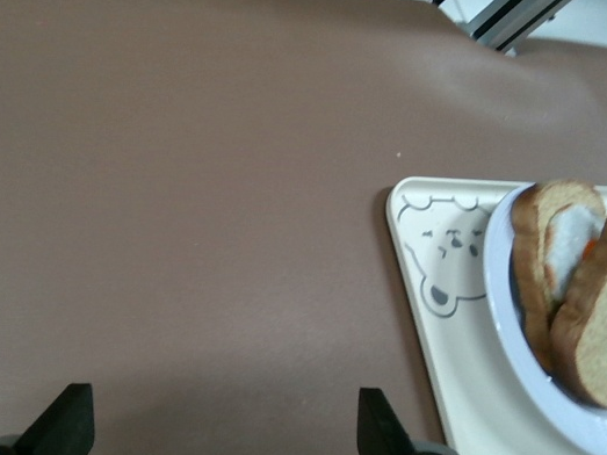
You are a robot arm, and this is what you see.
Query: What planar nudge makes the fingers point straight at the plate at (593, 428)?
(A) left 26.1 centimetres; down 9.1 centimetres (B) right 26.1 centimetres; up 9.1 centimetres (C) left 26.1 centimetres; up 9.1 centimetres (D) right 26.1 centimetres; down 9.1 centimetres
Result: D
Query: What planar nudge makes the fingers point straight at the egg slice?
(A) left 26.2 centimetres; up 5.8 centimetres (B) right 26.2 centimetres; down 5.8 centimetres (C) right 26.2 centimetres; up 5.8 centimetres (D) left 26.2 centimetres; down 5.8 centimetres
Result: C
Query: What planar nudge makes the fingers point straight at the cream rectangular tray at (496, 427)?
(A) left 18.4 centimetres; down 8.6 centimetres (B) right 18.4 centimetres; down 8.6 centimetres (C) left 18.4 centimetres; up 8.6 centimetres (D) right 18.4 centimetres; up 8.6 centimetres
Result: B
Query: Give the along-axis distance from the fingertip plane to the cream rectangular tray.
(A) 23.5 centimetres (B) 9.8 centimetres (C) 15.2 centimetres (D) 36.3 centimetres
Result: C
